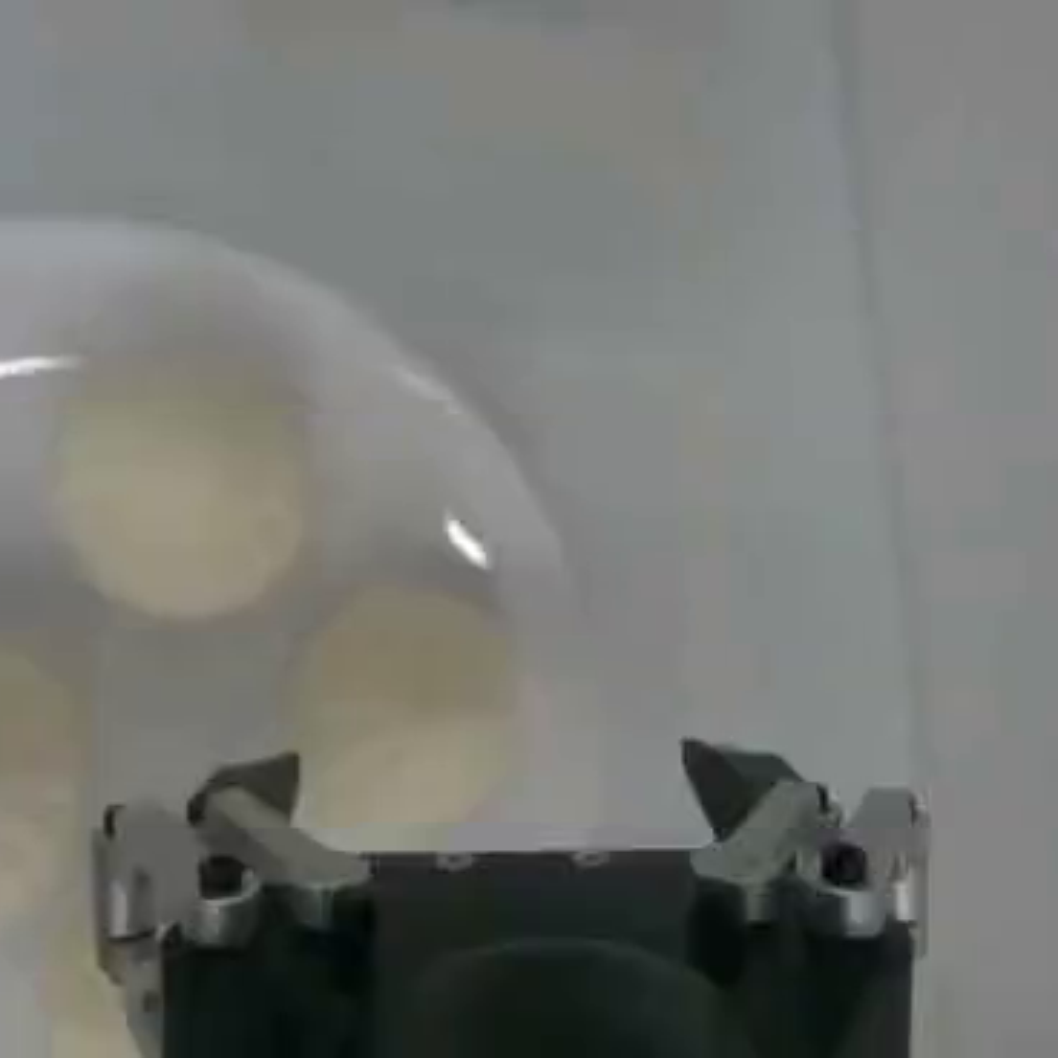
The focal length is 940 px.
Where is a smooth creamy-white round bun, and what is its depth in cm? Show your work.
Location: (182, 438)
Edges: (182, 357), (182, 616)
Apparent span = 616 - 357 = 259 px
Physical span ~ 8.2 cm
Depth = focal length * physical span / apparent span = 940 * 8.2 / 259 = 29.8 cm
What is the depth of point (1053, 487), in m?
0.411
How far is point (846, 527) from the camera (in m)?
0.458
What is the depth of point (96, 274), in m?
0.280
